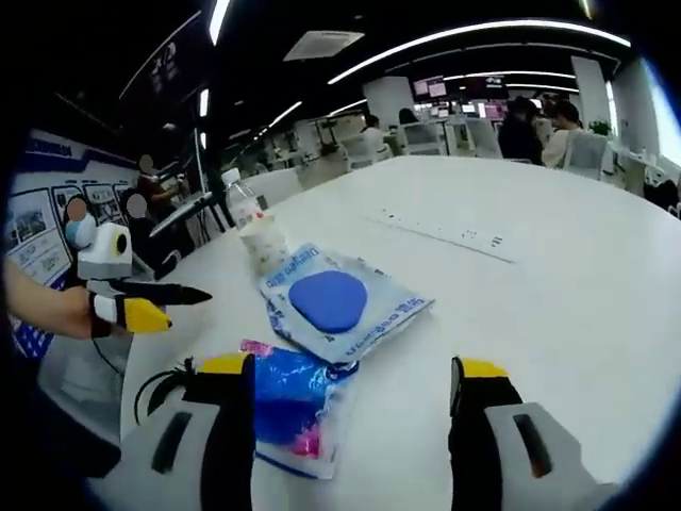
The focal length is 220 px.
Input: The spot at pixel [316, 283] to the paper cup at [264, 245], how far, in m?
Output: 0.101
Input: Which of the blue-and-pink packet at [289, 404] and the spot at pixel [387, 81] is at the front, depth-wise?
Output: blue-and-pink packet at [289, 404]
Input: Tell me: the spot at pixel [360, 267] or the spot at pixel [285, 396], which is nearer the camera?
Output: spot at pixel [285, 396]
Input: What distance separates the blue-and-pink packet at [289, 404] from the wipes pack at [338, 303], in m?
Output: 0.116
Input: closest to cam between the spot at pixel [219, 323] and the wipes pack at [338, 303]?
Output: wipes pack at [338, 303]
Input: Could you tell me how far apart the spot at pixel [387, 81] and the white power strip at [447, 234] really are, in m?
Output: 5.582
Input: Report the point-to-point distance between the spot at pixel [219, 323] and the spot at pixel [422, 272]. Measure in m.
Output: 0.281
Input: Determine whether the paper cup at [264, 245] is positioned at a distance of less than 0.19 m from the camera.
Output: no
